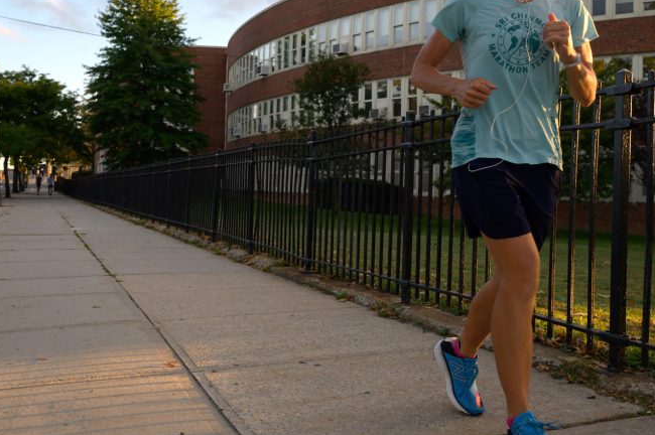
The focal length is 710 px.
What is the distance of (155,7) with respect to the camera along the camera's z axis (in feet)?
146

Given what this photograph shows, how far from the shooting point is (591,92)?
103 inches

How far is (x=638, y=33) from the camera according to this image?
22786mm

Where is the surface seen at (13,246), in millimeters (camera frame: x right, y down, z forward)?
(-4580, 411, 10434)

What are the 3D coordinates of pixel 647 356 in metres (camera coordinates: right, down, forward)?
(1.57, 0.68, 3.52)

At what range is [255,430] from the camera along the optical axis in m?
2.86

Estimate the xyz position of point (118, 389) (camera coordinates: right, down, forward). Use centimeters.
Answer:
(-99, 81, 341)

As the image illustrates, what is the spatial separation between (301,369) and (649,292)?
176 cm

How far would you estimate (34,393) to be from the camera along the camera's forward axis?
3339mm

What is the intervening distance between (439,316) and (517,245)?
2436mm

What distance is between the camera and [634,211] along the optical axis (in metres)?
23.3

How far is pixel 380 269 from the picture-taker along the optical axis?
5.91 m

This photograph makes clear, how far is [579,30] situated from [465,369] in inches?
56.2

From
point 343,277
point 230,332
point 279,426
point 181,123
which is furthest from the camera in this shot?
point 181,123

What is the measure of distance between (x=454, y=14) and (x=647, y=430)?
5.91 feet

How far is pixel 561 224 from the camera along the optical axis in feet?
81.0

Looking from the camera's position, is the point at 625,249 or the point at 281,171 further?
the point at 281,171

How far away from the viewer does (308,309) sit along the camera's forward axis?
5407mm

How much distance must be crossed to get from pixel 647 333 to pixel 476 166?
156 cm

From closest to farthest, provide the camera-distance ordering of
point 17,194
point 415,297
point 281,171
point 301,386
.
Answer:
point 301,386, point 415,297, point 281,171, point 17,194

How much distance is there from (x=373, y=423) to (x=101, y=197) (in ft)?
93.3

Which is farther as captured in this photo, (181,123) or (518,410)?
(181,123)

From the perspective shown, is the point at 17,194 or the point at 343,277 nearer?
the point at 343,277
